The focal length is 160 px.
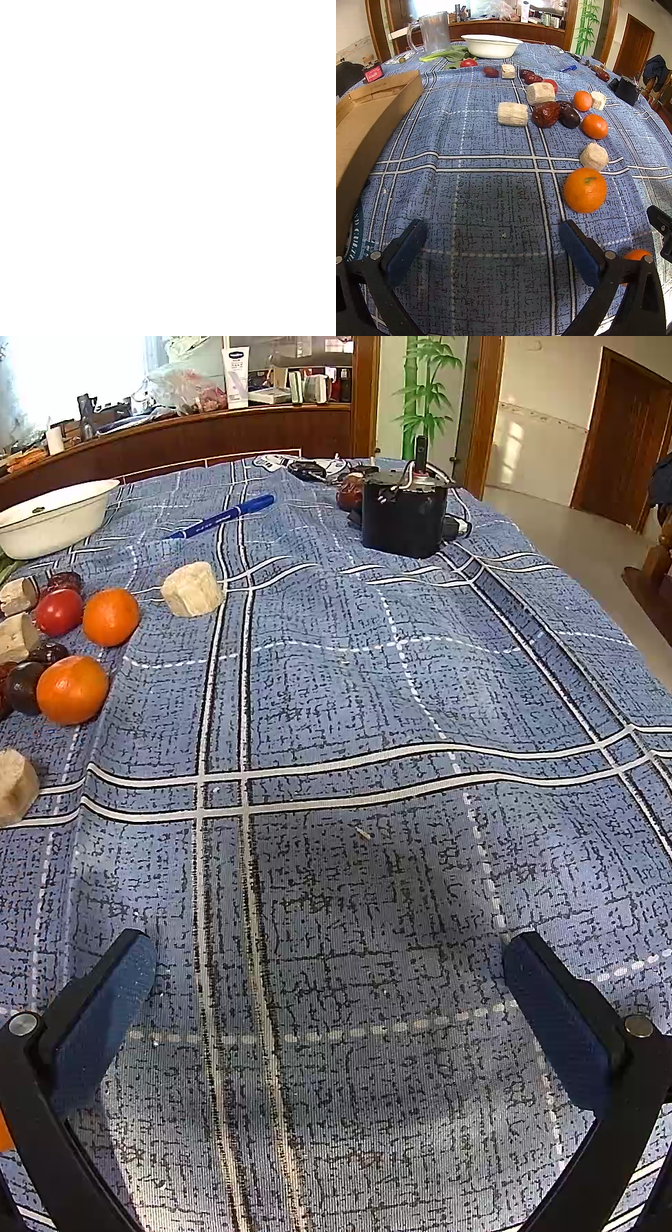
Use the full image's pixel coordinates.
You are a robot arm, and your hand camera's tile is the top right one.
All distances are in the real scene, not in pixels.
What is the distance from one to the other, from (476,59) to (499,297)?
0.418 m

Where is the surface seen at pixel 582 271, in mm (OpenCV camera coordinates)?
(46, 57, 68)

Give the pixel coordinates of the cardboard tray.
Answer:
[336, 160]

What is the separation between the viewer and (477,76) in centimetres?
25.1

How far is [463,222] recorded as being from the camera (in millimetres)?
110

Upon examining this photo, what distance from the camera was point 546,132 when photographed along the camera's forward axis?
0.172 meters

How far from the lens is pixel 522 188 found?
0.130 meters

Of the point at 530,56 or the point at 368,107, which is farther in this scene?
the point at 530,56

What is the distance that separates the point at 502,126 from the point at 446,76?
0.584 ft

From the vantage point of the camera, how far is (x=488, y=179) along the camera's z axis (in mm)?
133

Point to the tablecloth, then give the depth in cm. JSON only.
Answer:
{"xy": [489, 155], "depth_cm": 14.8}

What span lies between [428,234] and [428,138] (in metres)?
0.098

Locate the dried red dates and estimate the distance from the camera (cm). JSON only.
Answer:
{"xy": [546, 114], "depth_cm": 16.0}

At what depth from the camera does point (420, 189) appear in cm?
12.0

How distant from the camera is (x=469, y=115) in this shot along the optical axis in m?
0.180

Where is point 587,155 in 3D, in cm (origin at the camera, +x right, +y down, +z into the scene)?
(8.1, -1.3, 13.9)

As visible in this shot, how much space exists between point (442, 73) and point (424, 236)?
27.5 centimetres

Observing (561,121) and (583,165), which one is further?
(561,121)

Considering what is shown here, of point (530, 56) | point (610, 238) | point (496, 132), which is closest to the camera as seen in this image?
point (610, 238)

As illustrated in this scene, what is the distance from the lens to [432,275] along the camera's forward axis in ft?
0.274
